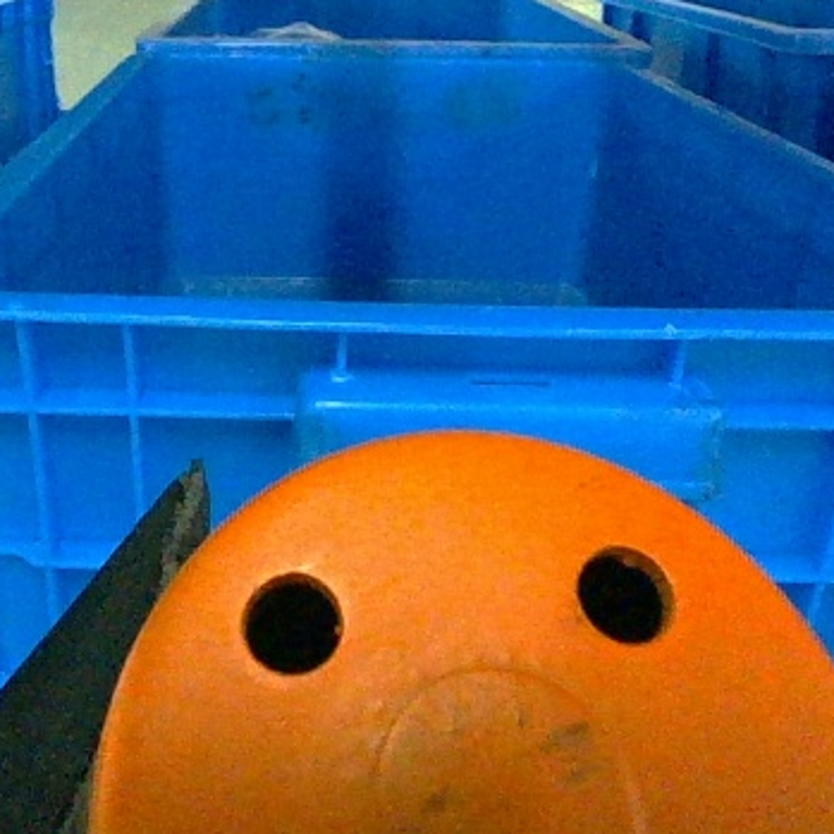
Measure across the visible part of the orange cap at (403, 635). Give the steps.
True size: about 4.8 cm
Edges: (139, 635), (816, 635)
Size in pixels = 816 - 139 = 677 px
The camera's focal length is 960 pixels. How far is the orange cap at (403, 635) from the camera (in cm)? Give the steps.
Depth = focal length * true size / size in pixels = 960 * 4.8 / 677 = 6.8 cm
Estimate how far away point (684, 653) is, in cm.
6.5
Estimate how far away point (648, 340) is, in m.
0.235
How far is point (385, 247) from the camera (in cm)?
66.0
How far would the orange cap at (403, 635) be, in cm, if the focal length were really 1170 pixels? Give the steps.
Depth = focal length * true size / size in pixels = 1170 * 4.8 / 677 = 8.3 cm
